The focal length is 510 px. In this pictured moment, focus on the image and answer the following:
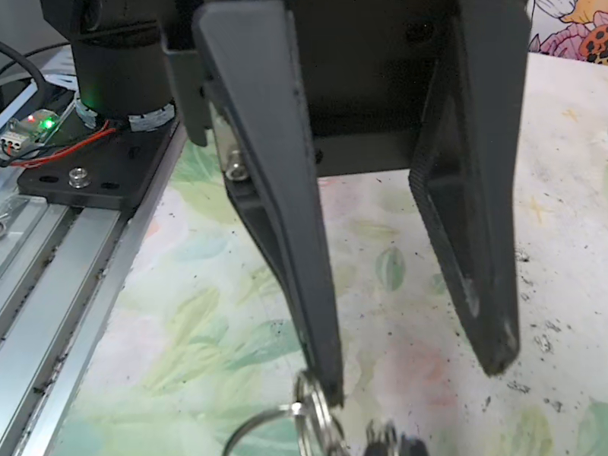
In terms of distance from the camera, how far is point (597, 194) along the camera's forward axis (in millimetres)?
399

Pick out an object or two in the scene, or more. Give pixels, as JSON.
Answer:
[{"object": "keyring", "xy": [324, 432]}]

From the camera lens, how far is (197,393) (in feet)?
0.861

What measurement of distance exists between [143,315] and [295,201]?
0.206m

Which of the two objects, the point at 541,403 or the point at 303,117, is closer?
the point at 303,117

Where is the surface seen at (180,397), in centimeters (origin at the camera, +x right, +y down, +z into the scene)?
(-5.4, 7.2, 26.1)

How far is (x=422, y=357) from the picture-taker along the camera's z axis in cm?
28.0

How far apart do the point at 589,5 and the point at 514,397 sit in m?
0.576

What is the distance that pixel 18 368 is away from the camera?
27.3 cm

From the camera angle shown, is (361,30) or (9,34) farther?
(9,34)

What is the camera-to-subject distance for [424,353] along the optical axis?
28.3cm

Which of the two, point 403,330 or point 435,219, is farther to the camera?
point 403,330

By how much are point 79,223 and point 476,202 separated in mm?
283

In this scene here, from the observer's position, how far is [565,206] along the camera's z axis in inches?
15.22

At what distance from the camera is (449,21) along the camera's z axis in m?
0.123

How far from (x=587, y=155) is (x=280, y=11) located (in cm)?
42.9

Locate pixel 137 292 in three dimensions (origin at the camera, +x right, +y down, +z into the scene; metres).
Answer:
(-0.086, 0.031, 0.302)

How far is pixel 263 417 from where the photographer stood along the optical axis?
10.00 inches
